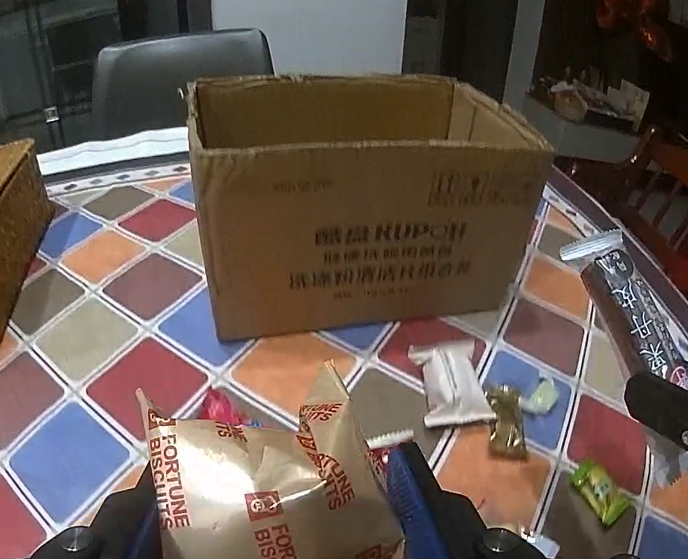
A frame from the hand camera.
Query: How much distance separates the camera from the spot at pixel [287, 224] in centimeters? A rough figure will do.
Result: It's roughly 27cm from the lens.
Query: 20cm: is the spot at pixel [462, 128] farther than that from the camera? Return a boolean.
Result: True
Query: Report the depth value at the spot at pixel [589, 497]. (Unit: centimeters) A rough figure will do.
Result: It's 24cm away.
Query: Any idea how far the spot at pixel [522, 94] is from the spot at pixel [287, 224] in centimeters? A rough figure will do.
Result: ~265cm
Query: How much is the distance from the spot at pixel [417, 221] to the spot at pixel [473, 258] in centimeters? A rough figure will do.
Result: 6cm or so.
Query: From where this photo was taken, how far away is the spot at pixel [417, 221] in centimeters? A rough figure will do.
Result: The spot at pixel [417, 221] sits about 29cm away.
